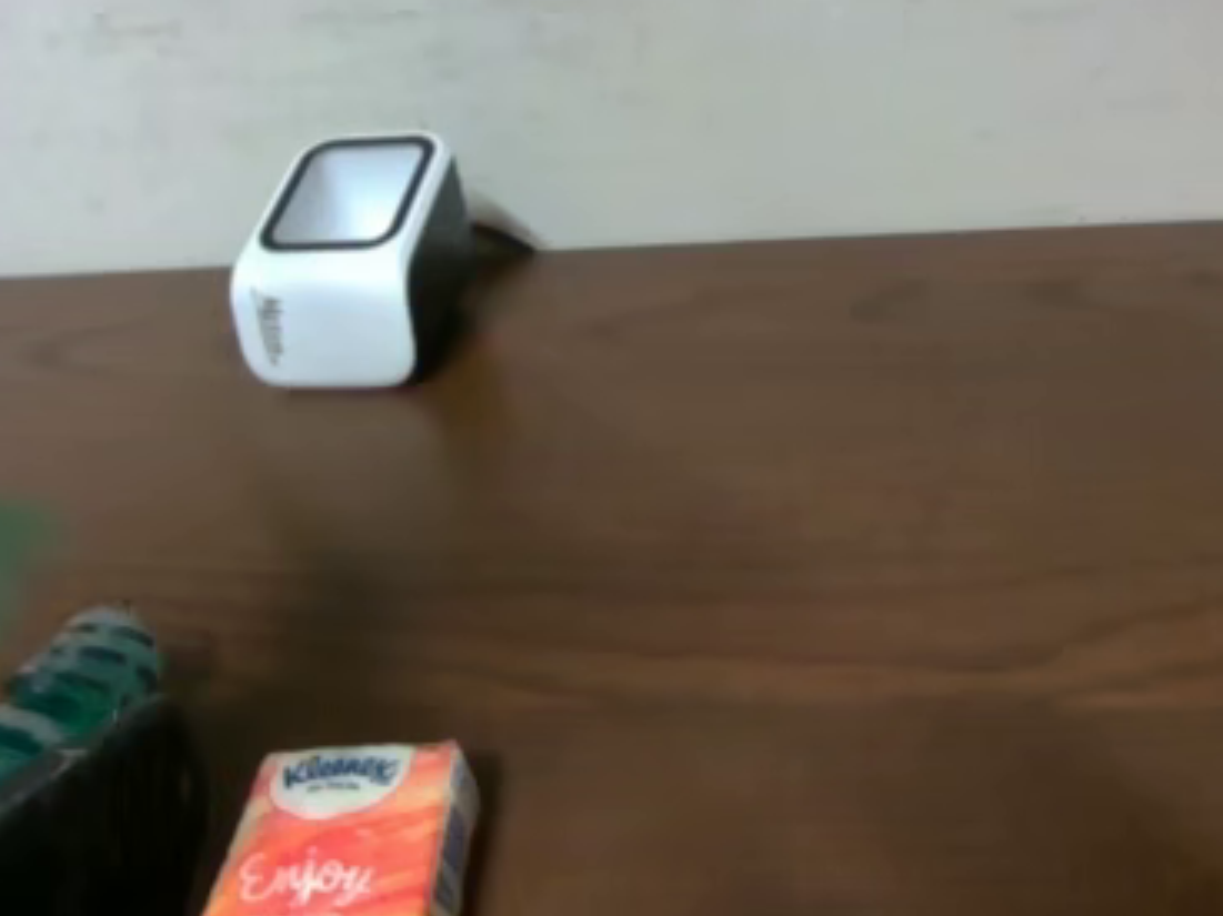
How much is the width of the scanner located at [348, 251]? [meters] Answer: roughly 0.115m
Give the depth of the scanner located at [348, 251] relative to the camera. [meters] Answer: Around 0.477m.
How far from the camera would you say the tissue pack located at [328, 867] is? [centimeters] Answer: The camera is 24.6cm from the tissue pack located at [328, 867].
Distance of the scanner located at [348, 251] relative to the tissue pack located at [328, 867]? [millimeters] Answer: About 298mm apart.
